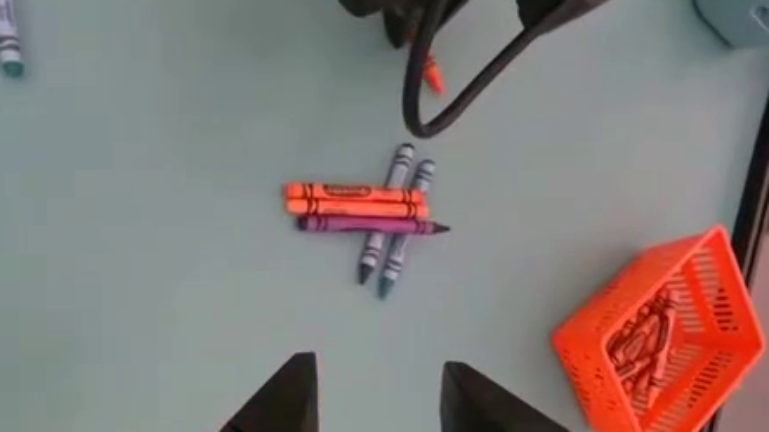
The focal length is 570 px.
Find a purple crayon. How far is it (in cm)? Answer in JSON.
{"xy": [311, 224], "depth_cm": 31.4}
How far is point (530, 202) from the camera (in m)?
0.392
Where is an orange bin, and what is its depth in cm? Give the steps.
Location: (690, 264)
Opposite edges: (588, 420), (741, 277)
Apparent span = √((741 - 588)² + (420 - 277)²) = 209 px
Actual span ≈ 15.2 cm
Distance = focal length × actual span / apparent span = 570 × 15.2 / 209 = 41.5 cm
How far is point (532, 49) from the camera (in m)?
0.389
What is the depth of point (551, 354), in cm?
40.8
